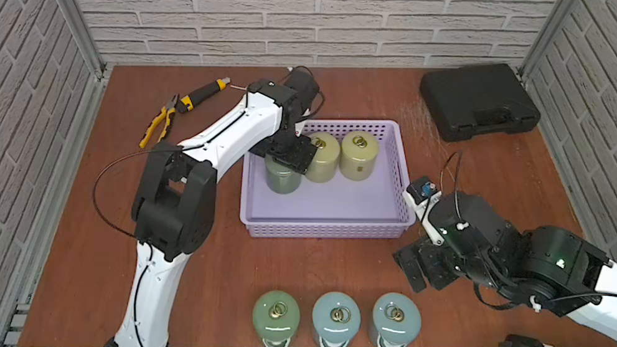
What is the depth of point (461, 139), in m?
1.080
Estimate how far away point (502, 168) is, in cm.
104.0
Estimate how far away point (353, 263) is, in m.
0.899
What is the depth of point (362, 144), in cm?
95.8
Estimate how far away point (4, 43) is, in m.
0.861
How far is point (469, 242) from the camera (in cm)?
53.1
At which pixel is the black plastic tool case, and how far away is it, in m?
(481, 99), 1.088 m
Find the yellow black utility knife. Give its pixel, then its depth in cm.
(187, 103), 112.9 cm
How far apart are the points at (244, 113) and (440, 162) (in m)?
0.579
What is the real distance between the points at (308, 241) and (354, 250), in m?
0.094
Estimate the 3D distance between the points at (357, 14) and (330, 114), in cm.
26.3
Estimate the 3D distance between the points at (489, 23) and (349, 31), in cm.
35.8
